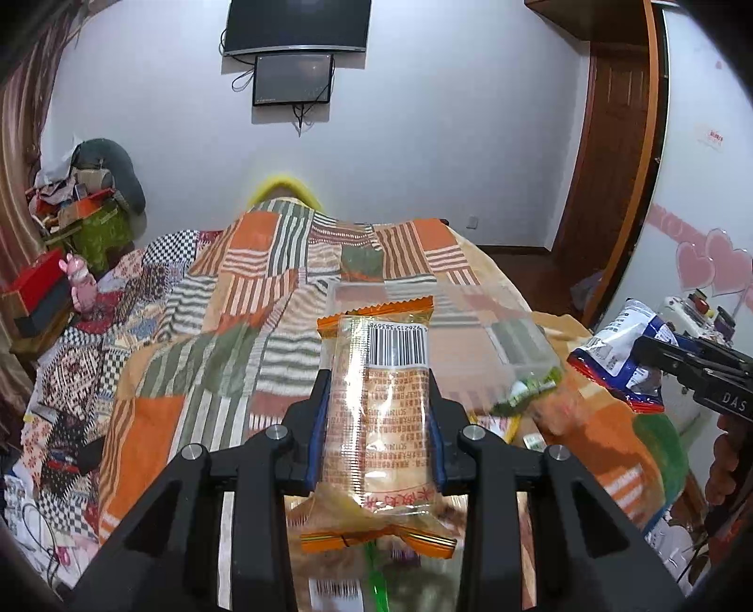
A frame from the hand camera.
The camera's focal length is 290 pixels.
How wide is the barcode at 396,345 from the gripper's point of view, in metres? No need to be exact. 0.02 metres.
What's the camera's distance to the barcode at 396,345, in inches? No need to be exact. 4 inches.
